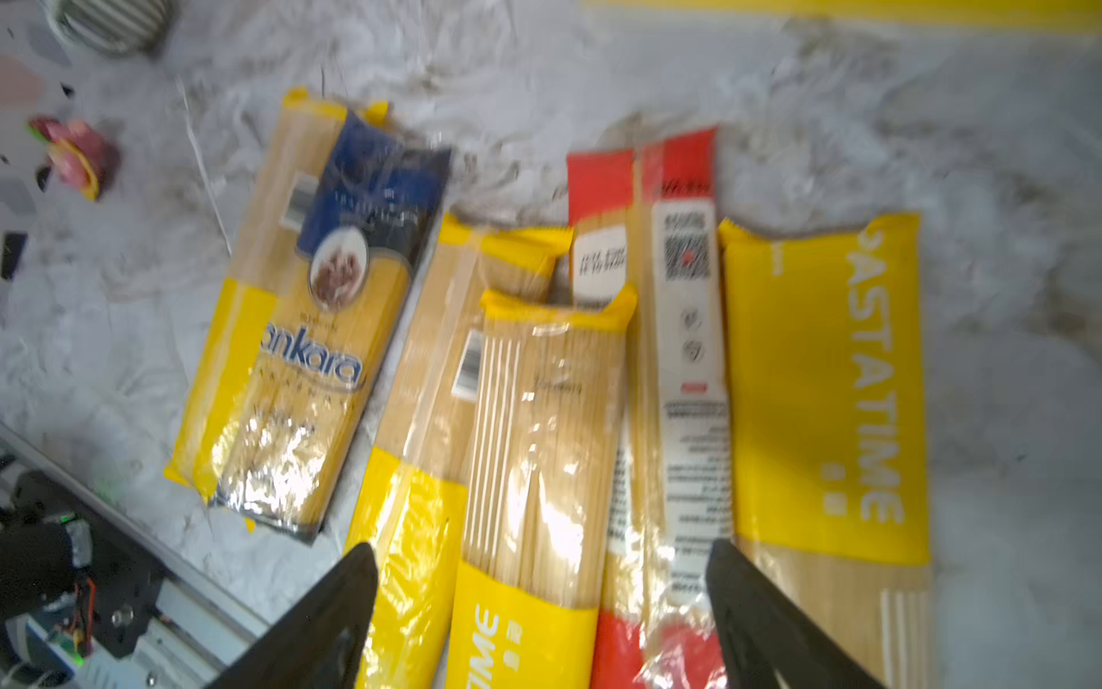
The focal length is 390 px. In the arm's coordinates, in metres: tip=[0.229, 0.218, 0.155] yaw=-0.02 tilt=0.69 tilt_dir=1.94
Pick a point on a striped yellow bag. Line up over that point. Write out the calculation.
Striped yellow bag: at (537, 429)
Going straight down, the gripper lands at: (600, 484)
Offset right in the image ≈ -0.031 m
Offset up in the image ≈ 0.024 m
Image right, in the arm's axes = (cos(yaw), sin(yaw)) = (cos(-0.02), sin(-0.02)) = (1.000, -0.020)
Image up, in the arm's axes = (-sin(yaw), cos(yaw)) = (0.020, 1.000)
Move = offset right × image right + offset up × image up = -0.031 × (1.000, -0.020) + 0.024 × (0.020, 1.000) = (-0.031, 0.025) m
Target = tip + move = (0.229, 0.218) + (-0.031, 0.025) = (0.198, 0.243) m
Distance to move = √((-0.031)² + 0.025²) = 0.040 m
Lined up before the move (within 0.02 m)? 0.040 ≥ 0.02, so no
